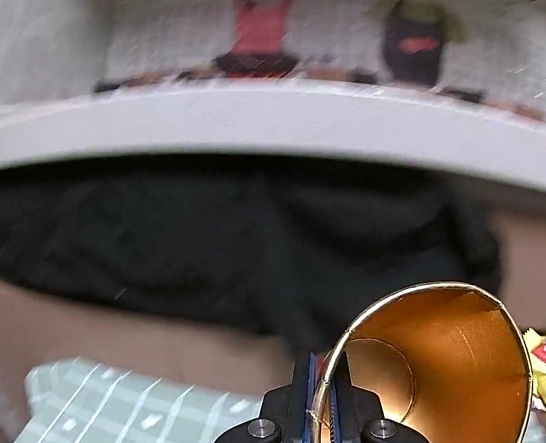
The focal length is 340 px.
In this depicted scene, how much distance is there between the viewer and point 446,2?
0.66 m

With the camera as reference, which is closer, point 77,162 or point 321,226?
point 321,226

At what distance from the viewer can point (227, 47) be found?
80.0 centimetres

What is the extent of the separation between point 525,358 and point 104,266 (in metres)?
0.36

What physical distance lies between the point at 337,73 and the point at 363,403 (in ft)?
2.68

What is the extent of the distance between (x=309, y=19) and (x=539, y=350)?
2.742 feet

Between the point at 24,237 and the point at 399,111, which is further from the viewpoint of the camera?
the point at 24,237

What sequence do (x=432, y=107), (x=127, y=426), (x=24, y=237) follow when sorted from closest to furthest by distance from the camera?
1. (x=432, y=107)
2. (x=127, y=426)
3. (x=24, y=237)

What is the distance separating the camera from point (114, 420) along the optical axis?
313mm

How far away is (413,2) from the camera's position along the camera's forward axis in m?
0.68

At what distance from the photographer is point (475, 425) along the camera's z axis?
98mm

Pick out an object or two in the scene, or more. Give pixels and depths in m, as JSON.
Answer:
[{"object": "grey shelf", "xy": [261, 128], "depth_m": 0.260}]

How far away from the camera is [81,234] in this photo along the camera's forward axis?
1.079ft

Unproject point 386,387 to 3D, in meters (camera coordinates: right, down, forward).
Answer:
(0.049, 0.072, 0.132)

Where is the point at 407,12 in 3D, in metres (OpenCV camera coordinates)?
(0.305, -0.535, 0.693)

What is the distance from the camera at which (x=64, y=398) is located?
1.088 feet

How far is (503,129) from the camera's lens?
222 mm

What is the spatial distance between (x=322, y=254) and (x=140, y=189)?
0.587 ft
